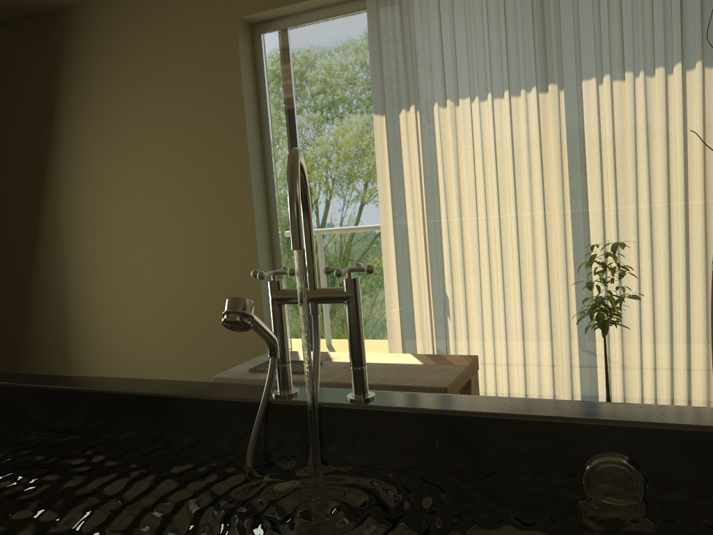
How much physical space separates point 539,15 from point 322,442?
2532 mm

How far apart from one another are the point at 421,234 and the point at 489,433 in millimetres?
2355

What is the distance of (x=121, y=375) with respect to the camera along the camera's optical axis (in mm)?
4379

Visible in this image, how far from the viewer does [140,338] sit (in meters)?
4.27

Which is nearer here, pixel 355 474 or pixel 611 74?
pixel 355 474

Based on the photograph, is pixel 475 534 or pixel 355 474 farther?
pixel 355 474

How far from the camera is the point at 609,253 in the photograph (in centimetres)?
237

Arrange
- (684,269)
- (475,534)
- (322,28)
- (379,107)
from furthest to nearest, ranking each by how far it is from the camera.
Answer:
(322,28)
(379,107)
(684,269)
(475,534)

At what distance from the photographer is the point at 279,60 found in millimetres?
3798

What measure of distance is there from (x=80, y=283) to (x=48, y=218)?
551mm

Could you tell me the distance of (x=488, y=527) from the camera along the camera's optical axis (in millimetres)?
871

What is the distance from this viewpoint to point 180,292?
161 inches

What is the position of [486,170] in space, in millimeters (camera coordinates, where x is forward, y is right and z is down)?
(3126, 657, -444)

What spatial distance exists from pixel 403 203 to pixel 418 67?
2.33 ft

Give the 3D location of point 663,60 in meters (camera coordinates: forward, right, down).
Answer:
(2.77, 1.38, -0.88)

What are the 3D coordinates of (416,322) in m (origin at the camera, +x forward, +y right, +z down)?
(3.37, 0.32, 0.35)

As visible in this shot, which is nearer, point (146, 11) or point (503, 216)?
point (503, 216)

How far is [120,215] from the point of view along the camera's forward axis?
4234mm

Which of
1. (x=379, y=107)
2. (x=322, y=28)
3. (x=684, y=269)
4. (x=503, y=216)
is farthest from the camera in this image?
(x=322, y=28)

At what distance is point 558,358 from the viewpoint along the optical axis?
306 centimetres

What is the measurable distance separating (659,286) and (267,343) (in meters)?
2.30

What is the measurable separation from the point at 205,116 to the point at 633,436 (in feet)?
11.3

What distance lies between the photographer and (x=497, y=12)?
3.03 metres
